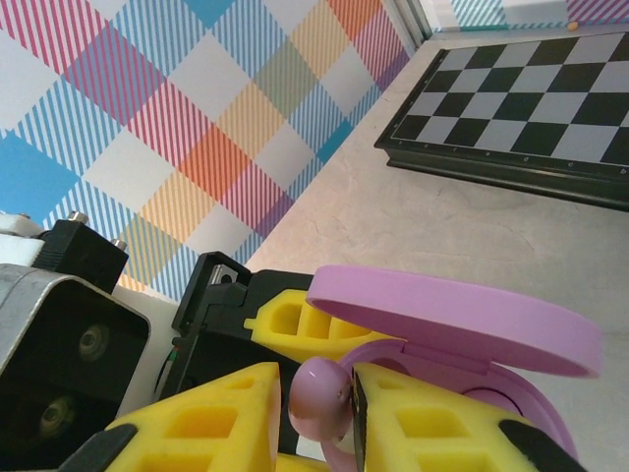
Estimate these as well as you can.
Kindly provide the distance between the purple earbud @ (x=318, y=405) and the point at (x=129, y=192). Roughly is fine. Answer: 54 centimeters
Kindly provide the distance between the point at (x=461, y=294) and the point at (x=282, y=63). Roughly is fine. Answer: 61 centimeters
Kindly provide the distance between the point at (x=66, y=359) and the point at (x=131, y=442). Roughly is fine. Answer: 4 centimeters
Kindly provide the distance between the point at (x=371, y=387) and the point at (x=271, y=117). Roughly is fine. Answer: 59 centimeters
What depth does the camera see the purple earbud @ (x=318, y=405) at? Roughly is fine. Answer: 9 centimeters
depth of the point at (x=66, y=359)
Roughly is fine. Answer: 9 centimeters
